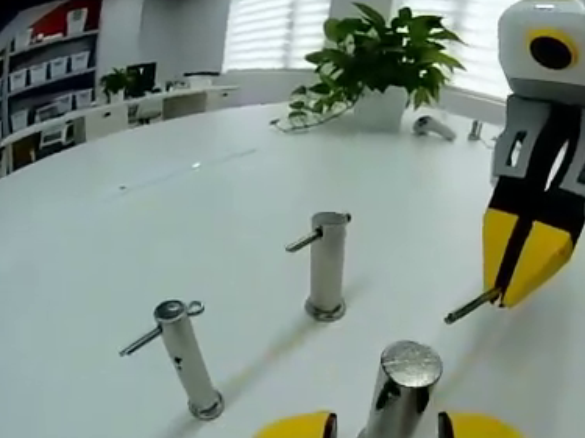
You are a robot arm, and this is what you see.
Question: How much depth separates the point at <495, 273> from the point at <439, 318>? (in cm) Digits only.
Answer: 5.5

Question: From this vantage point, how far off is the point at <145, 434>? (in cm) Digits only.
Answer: 12.5

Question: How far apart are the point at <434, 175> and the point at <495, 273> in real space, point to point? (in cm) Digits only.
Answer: 39.2

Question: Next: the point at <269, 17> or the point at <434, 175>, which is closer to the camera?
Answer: point at <434, 175>

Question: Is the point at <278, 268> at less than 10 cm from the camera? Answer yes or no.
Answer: no

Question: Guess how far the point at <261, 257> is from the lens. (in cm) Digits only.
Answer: 26.7

